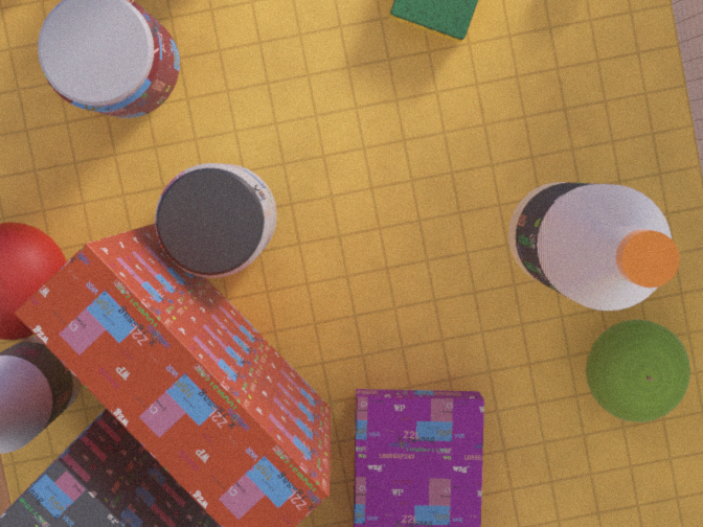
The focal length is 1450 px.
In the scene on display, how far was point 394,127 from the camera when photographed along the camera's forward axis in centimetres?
105.0

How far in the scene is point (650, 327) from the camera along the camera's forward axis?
101.2 centimetres

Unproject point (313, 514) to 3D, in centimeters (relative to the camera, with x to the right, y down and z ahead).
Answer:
(-2.8, 18.6, 106.7)

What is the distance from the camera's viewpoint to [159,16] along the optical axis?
41.06 inches

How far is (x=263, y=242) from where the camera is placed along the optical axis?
0.931 metres

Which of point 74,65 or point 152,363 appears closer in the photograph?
point 152,363

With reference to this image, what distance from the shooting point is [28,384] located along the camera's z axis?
35.87 inches

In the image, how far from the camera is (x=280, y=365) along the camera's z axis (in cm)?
101.8

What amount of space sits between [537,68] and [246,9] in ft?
0.703

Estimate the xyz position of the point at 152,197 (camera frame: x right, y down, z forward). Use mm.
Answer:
(-145, -48, 1051)

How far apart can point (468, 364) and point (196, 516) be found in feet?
0.815

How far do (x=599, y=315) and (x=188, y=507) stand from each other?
33.9 centimetres

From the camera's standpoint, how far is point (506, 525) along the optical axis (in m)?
1.070

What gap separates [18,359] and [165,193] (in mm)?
147

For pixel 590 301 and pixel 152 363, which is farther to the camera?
pixel 590 301

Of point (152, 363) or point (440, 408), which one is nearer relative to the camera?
point (152, 363)

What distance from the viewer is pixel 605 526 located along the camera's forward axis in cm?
107.1

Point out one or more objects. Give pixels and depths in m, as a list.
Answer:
- bottle (593, 243): 0.824 m
- jar (108, 56): 0.903 m
- box (187, 380): 0.770 m
